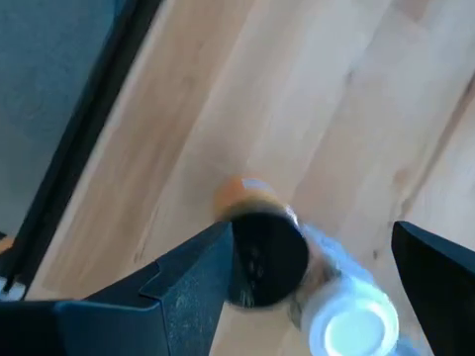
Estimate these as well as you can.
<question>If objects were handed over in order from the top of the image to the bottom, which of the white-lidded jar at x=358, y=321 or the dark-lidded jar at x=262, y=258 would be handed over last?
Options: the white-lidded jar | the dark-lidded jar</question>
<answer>the white-lidded jar</answer>
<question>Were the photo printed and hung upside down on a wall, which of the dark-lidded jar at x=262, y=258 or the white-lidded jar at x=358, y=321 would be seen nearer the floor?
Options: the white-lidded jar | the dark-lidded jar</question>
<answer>the dark-lidded jar</answer>
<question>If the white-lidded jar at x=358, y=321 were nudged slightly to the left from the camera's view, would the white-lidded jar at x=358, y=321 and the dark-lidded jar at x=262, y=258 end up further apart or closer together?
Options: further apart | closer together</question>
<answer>closer together</answer>
